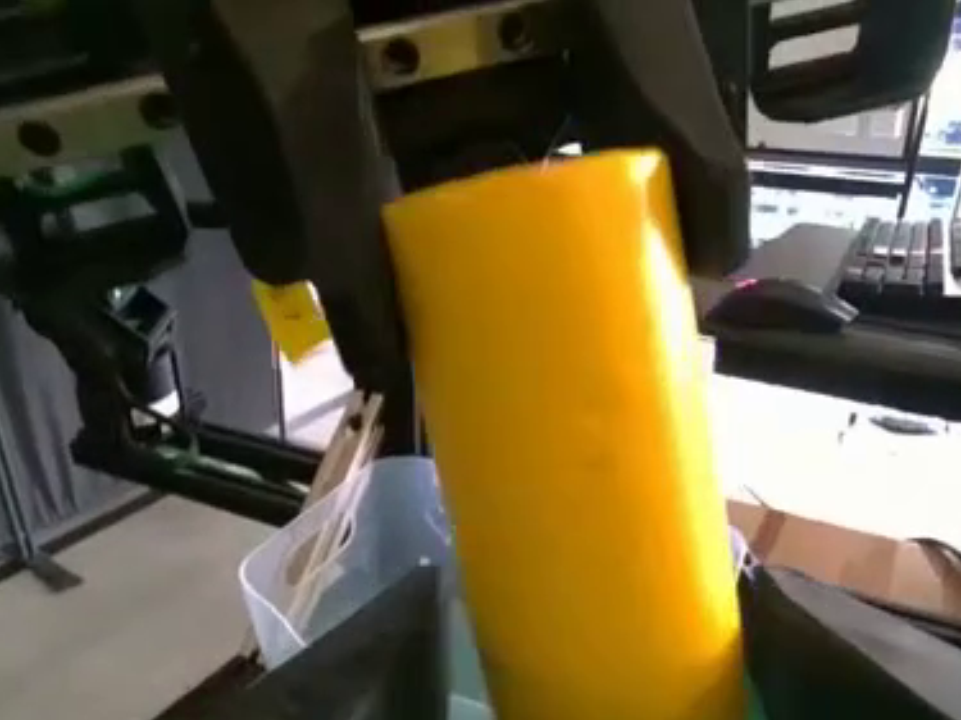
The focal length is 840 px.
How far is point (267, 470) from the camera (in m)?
0.58
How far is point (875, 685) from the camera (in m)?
0.07
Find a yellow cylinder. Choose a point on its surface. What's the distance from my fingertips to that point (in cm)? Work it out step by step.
Where the fingertips would meet: at (617, 601), depth ≈ 10.9 cm
Yellow cylinder: at (536, 247), depth ≈ 7.5 cm
Ahead = object depth - fingertip depth = 7.5 - 10.9 = -3.4 cm
Right of the fingertips ≈ -1.0 cm
Down from the fingertips ≈ -3.8 cm
Straight-line distance = √(ahead² + right² + down²) = √((-3.4)² + (-1.0)² + (-3.8)²) = 5.2 cm
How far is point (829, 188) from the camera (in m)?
2.81
